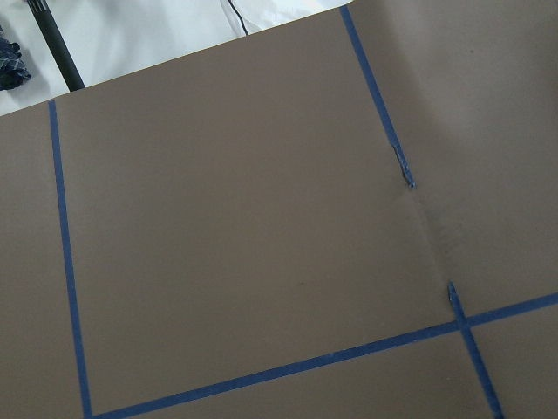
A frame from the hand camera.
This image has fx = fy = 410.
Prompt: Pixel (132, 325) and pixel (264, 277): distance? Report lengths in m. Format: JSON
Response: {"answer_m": 0.157}

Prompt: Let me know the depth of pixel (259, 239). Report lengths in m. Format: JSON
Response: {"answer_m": 0.454}

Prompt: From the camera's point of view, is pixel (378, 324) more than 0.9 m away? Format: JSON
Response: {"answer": false}

